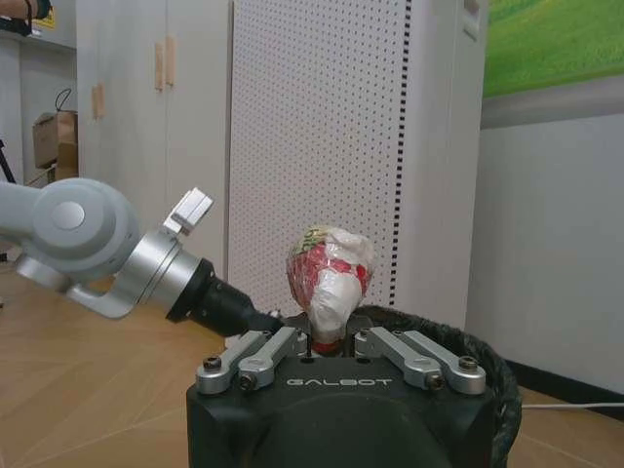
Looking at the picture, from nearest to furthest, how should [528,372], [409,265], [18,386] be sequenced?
[409,265]
[18,386]
[528,372]

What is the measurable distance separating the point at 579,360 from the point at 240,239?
0.924 m

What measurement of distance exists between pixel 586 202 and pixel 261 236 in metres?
0.801

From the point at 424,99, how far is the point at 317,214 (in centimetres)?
31.8

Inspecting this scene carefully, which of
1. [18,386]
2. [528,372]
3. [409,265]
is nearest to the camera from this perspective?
[409,265]

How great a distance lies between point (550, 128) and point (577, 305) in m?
0.448

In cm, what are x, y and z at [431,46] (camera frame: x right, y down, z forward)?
(22.4, -34.6, 68.7)

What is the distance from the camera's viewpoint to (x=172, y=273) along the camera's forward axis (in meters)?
0.346

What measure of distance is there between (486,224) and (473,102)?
403 millimetres

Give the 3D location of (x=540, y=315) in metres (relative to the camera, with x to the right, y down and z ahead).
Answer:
(0.612, 0.206, 0.994)

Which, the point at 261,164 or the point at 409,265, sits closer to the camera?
the point at 409,265

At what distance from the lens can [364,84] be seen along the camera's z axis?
75.7cm

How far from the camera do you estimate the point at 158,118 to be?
1436 mm

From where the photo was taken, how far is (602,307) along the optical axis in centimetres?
89.4

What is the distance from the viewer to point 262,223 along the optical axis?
39.57 inches

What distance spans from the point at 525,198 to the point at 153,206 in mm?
1289

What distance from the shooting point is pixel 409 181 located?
0.705 m

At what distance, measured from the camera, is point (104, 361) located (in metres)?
1.052

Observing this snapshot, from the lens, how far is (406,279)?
0.714 meters

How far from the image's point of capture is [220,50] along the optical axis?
111.2 centimetres

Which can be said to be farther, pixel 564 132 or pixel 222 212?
pixel 222 212

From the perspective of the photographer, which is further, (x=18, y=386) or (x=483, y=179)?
(x=483, y=179)

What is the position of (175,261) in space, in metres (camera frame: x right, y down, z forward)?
(-0.122, 0.023, 0.352)
